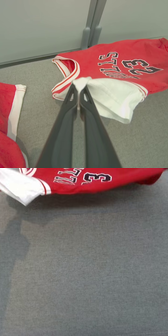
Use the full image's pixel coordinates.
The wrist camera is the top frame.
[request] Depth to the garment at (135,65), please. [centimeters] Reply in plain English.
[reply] In camera coordinates, the garment at (135,65) has a depth of 35.3 centimeters.
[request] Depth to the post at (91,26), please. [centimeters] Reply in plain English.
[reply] In camera coordinates, the post at (91,26) has a depth of 61.0 centimeters.
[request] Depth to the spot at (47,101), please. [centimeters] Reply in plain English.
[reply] In camera coordinates, the spot at (47,101) has a depth of 28.3 centimeters.
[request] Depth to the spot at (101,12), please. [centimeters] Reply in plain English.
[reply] In camera coordinates, the spot at (101,12) has a depth of 54.7 centimeters.
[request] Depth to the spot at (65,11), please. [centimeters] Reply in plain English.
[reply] In camera coordinates, the spot at (65,11) has a depth of 47.9 centimeters.
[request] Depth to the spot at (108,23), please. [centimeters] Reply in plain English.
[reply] In camera coordinates, the spot at (108,23) has a depth of 62.9 centimeters.
